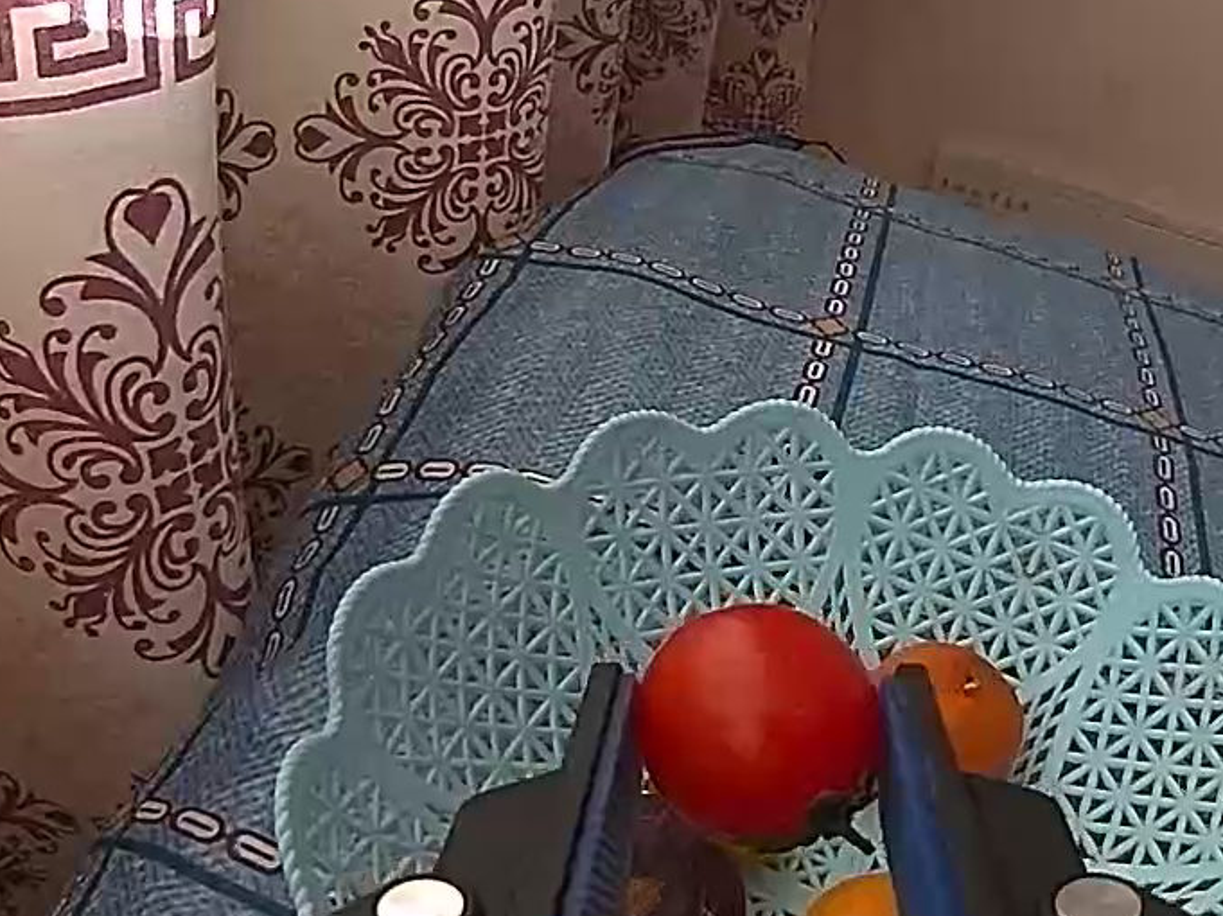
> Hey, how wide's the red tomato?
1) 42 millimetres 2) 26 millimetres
2)
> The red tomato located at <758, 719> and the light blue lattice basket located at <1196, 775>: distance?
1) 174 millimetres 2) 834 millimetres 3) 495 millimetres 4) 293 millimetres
1)
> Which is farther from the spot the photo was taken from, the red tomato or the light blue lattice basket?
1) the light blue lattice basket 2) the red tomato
1)
